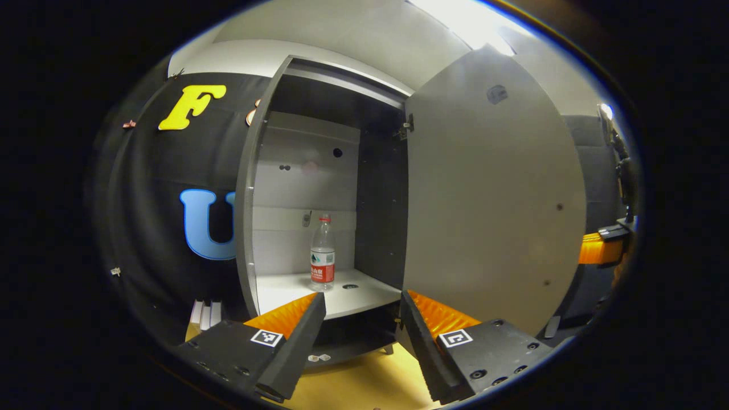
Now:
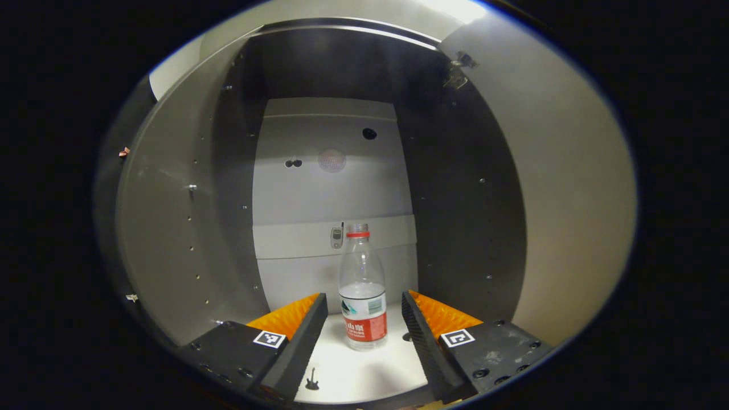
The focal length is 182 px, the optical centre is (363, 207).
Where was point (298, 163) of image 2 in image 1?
[288, 167]
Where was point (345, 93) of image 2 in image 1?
[329, 118]
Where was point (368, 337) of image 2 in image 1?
[324, 279]
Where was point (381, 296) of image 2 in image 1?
[333, 253]
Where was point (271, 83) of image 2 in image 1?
[279, 103]
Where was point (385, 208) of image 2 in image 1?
[339, 205]
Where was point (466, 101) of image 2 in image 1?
[402, 151]
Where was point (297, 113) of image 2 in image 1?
[291, 129]
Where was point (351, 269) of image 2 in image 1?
[319, 237]
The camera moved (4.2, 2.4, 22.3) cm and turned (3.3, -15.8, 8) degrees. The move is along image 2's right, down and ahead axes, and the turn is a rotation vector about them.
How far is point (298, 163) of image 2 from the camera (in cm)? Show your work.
In image 1: (288, 167)
Lens distortion: too large to triangulate
Depth by eye ≈ 37.0 cm
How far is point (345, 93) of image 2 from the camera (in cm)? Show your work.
In image 1: (329, 118)
Lens distortion: too large to triangulate
Depth by eye ≈ 39.5 cm
